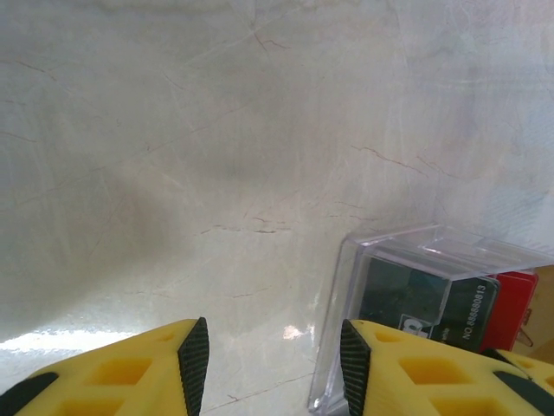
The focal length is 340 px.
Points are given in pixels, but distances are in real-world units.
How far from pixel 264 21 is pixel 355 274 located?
12.5 cm

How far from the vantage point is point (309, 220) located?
14.6 cm

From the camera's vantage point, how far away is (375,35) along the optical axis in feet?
0.453

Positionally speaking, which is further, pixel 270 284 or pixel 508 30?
pixel 508 30

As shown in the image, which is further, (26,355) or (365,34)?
(365,34)

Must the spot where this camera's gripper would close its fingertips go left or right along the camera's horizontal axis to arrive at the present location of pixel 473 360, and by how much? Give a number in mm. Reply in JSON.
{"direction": "right", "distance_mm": 39}

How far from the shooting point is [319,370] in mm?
186

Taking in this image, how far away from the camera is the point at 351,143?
0.148 metres

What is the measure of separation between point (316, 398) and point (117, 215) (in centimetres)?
15.9

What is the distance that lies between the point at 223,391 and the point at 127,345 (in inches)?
3.44

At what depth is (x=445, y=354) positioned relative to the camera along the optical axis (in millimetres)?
69

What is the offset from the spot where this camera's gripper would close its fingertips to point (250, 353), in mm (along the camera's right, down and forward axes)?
(-10, 28, 55)

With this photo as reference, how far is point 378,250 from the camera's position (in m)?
0.172

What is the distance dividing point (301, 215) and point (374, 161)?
0.048 metres

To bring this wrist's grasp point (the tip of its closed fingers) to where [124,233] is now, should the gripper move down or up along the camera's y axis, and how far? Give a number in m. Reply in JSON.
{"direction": "up", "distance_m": 0.028}

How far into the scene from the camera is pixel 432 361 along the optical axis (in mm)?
69

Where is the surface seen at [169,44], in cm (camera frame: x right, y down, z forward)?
(-2.8, -4.5, 9.2)

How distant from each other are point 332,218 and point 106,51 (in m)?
0.108

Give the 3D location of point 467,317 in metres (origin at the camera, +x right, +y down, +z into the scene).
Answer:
(0.093, 0.052, 0.161)

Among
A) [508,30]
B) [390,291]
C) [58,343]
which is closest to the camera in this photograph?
[58,343]

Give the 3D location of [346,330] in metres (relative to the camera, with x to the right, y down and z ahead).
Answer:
(0.019, 0.031, 0.087)

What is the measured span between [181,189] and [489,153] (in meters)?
0.228

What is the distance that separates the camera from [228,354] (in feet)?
0.459

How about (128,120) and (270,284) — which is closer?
(128,120)

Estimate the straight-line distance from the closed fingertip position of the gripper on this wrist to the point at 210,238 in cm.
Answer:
4.2

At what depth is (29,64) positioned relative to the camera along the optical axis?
0.248 feet

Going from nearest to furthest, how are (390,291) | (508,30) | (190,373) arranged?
(190,373) → (390,291) → (508,30)
